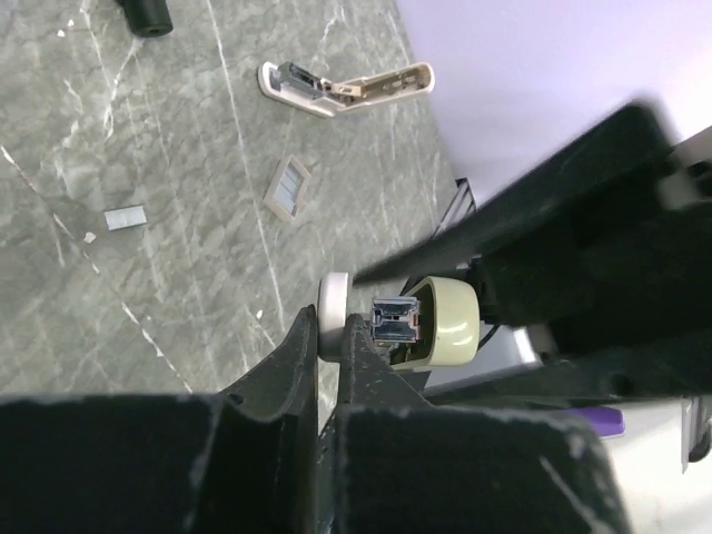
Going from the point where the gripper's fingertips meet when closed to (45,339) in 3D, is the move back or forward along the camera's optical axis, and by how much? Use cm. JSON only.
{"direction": "forward", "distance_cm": 8.3}

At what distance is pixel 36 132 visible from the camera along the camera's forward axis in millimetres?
239

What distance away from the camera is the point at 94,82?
0.877 ft

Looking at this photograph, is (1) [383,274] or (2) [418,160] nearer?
(1) [383,274]

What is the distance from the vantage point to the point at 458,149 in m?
0.786

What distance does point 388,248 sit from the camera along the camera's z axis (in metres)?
0.553

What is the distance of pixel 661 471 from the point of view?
904 mm

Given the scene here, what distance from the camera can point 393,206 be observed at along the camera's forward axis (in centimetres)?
57.2

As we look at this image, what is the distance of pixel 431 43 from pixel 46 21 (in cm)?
58.6

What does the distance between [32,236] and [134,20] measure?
0.156m

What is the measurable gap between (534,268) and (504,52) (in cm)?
61.5

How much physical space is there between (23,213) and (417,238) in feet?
1.565

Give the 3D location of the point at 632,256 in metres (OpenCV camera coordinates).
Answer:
(0.099, -0.005, 0.154)

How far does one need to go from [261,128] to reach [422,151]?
0.344 m

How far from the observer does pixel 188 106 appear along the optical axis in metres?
0.324

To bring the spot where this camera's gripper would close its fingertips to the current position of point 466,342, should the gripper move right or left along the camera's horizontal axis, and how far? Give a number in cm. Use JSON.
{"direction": "right", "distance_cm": 4.0}

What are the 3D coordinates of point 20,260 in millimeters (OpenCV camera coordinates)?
(-176, -5, 227)

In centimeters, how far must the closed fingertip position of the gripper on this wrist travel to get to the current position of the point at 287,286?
25.0

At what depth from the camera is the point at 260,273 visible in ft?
1.206

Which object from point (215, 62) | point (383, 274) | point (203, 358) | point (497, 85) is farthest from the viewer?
point (497, 85)

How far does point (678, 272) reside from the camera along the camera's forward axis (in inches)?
5.73

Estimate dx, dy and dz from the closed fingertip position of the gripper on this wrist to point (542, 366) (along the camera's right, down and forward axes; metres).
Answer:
(0.072, 0.016, 0.002)

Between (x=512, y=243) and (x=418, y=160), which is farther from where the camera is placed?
(x=418, y=160)

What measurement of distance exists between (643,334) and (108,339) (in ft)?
0.894

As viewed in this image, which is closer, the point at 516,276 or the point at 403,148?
the point at 516,276

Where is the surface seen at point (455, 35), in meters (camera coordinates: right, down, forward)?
(0.159, -0.369, 0.679)

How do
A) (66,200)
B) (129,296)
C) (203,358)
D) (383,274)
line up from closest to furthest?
(383,274) → (66,200) → (129,296) → (203,358)
